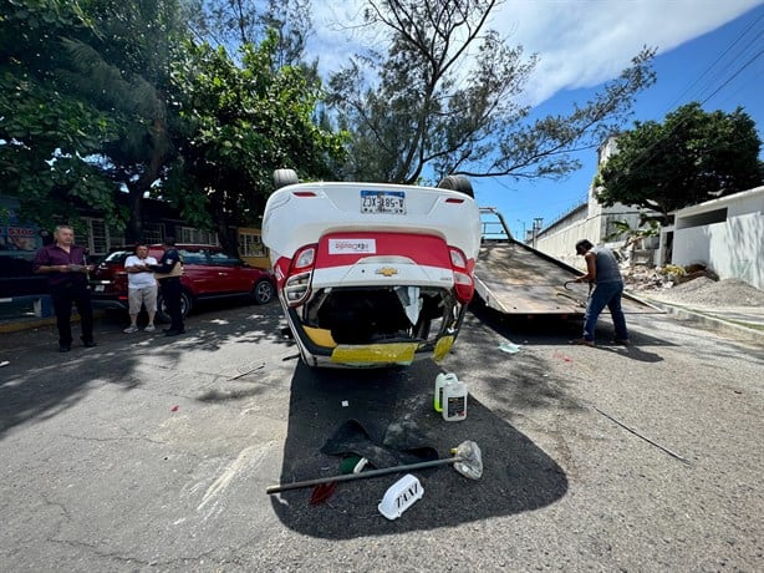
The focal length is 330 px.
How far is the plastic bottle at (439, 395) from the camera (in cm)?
279.1
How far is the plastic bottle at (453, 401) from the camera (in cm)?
269.7
